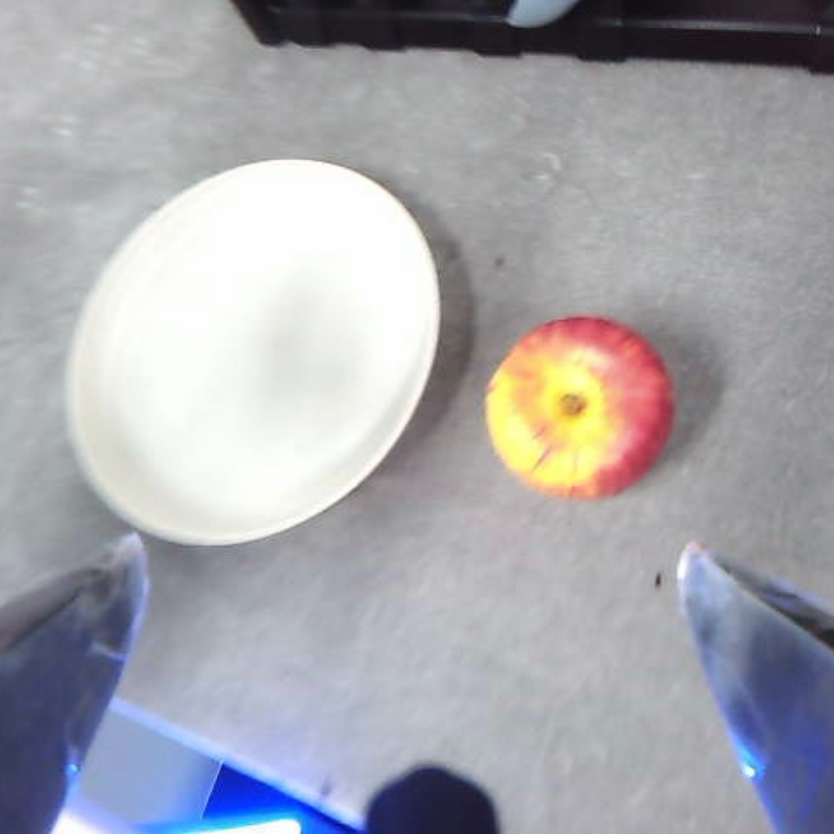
From the gripper camera's point of view, where exactly is the apple? Please answer with x, y, z in centimeters using the axes x right, y down, z forward. -> (5.9, -0.4, 28.7)
